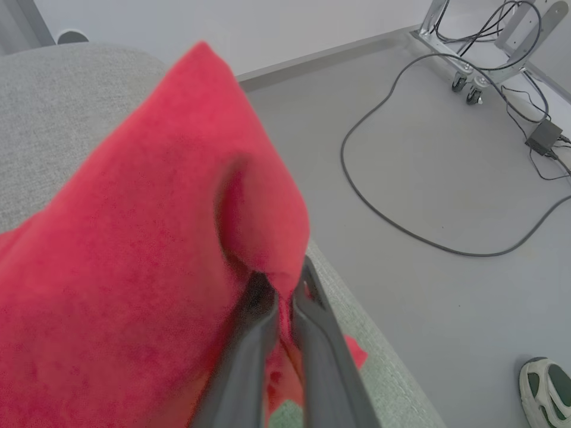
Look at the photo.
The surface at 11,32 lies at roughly 36.5 cm from the camera.
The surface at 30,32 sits 39.1 cm from the camera.
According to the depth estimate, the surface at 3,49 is 36.3 cm from the camera.
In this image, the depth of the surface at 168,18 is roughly 50.3 cm.
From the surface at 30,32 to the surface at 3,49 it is 4.9 cm.
